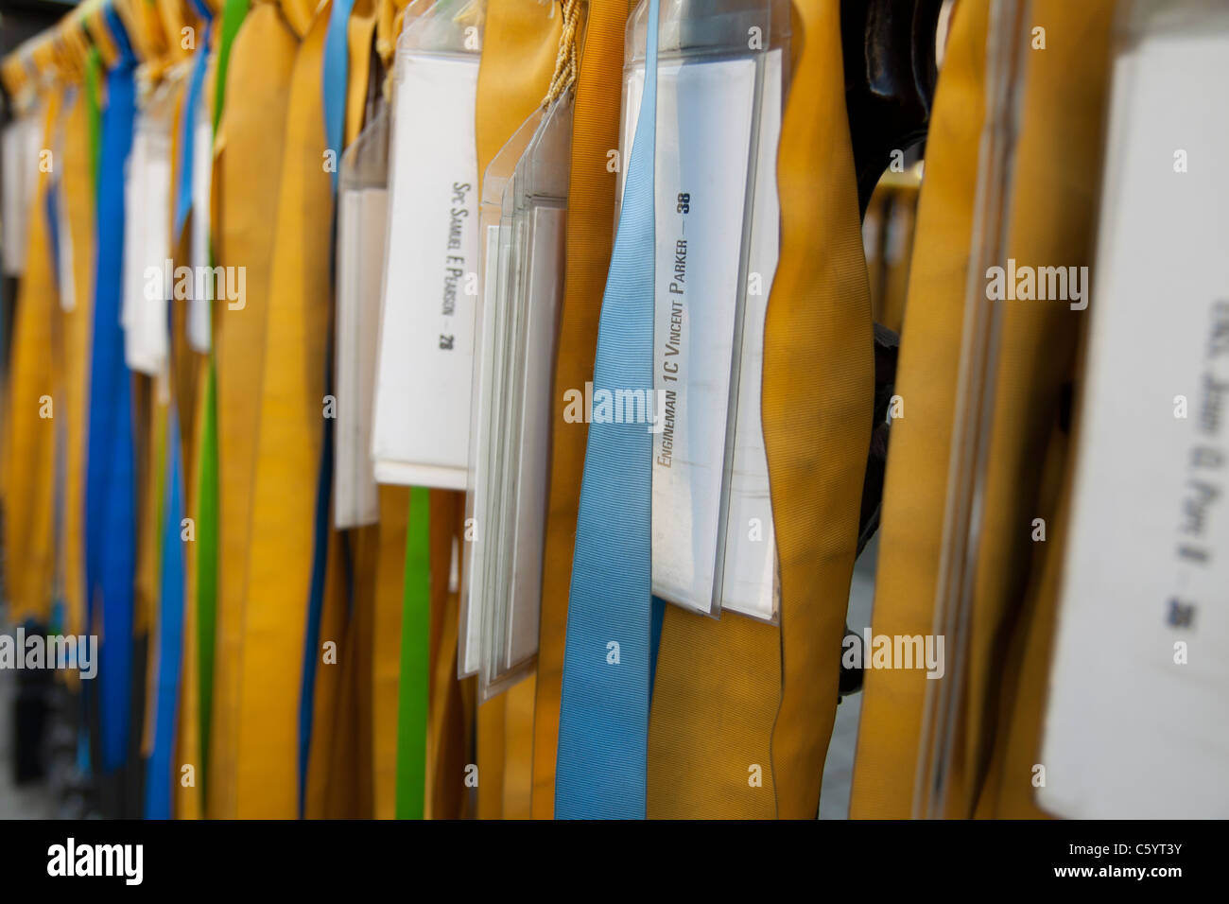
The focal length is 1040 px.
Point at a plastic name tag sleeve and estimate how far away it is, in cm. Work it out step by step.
Location: (359, 320)
Opposite edges: (352, 527), (381, 110)
Size in pixels = √((381 − 352)² + (527 − 110)²) = 418 px
Actual size ≈ 13.2 cm
Depth = focal length × actual size / size in pixels = 1040 × 13.2 / 418 = 32.8 cm
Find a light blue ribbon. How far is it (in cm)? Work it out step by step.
Location: (167, 633)
Opposite edges: (160, 817), (175, 411)
Size in pixels = √((175 − 160)² + (817 − 411)²) = 406 px
Actual size ≈ 16.9 cm
Depth = focal length × actual size / size in pixels = 1040 × 16.9 / 406 = 43.3 cm
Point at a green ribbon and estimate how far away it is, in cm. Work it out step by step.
Location: (416, 659)
Opposite edges: (410, 817), (421, 487)
Size in pixels = √((421 − 410)² + (817 − 487)²) = 330 px
Actual size ≈ 10.1 cm
Depth = focal length × actual size / size in pixels = 1040 × 10.1 / 330 = 31.8 cm
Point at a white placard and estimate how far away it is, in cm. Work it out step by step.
Location: (428, 279)
Opposite edges: (421, 482), (439, 58)
Size in pixels = √((439 − 421)² + (482 − 58)²) = 424 px
Actual size ≈ 11.8 cm
Depth = focal length × actual size / size in pixels = 1040 × 11.8 / 424 = 28.9 cm
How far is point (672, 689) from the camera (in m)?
0.25
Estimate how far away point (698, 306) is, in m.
0.24
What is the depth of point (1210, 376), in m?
0.17
